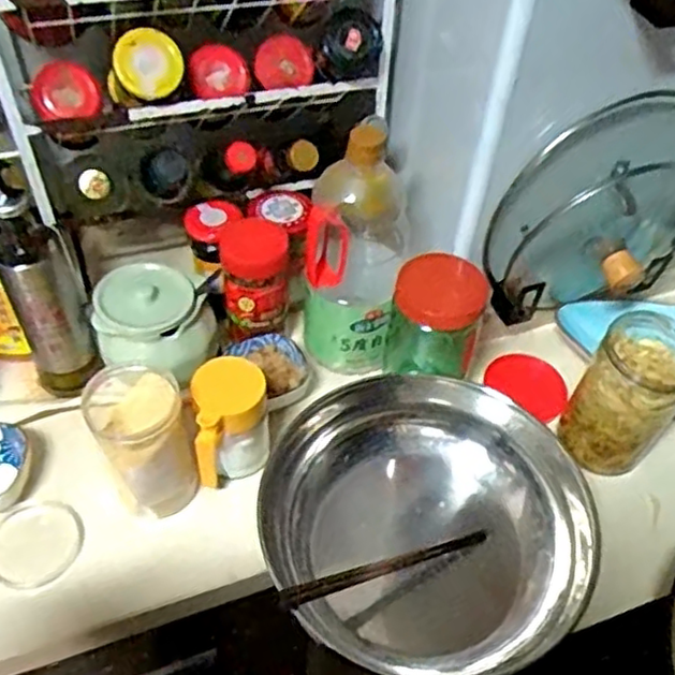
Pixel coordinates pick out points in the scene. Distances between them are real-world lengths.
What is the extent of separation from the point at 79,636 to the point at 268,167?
0.525 meters

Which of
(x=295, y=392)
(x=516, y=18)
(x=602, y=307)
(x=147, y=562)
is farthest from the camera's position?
(x=602, y=307)

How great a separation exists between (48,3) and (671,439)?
0.776 m

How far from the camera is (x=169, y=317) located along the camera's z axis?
2.456ft

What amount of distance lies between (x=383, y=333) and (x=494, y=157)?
222 mm

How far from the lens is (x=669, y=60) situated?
64.9 cm

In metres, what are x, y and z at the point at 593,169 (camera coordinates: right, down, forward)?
(0.266, -0.174, 0.737)

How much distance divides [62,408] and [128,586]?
216 mm

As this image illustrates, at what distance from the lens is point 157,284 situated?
2.507ft

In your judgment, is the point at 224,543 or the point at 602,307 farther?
the point at 602,307

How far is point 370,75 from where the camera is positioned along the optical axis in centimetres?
79.1

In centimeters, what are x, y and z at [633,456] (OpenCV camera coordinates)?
(31.2, 12.5, 73.7)

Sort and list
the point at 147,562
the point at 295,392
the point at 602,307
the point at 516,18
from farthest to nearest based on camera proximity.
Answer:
the point at 602,307 → the point at 295,392 → the point at 147,562 → the point at 516,18

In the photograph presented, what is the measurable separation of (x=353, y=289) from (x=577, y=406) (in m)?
0.284

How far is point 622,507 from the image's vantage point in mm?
816

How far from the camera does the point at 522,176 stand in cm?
70.9

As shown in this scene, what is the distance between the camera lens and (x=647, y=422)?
697mm

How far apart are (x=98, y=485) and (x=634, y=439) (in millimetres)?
546

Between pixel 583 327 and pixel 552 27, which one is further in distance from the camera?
pixel 583 327

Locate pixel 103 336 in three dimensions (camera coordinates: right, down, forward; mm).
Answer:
(-242, -1, 753)

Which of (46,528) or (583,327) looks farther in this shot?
(583,327)

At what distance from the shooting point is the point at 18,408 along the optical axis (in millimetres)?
775

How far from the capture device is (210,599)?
26.72 inches
